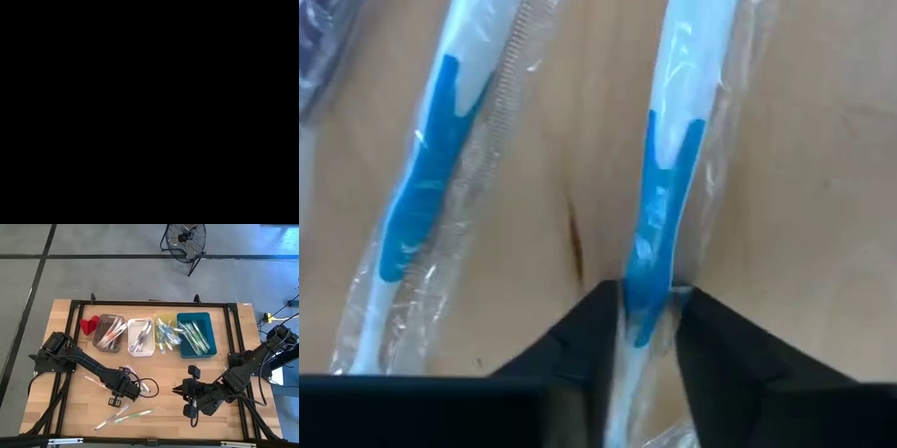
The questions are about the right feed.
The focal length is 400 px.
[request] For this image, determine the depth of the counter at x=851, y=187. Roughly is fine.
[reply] 8 cm.
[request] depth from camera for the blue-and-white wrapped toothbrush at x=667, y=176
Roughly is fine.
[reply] 8 cm.
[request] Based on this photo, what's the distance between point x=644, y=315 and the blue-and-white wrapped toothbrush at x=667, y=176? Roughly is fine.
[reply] 3 cm.
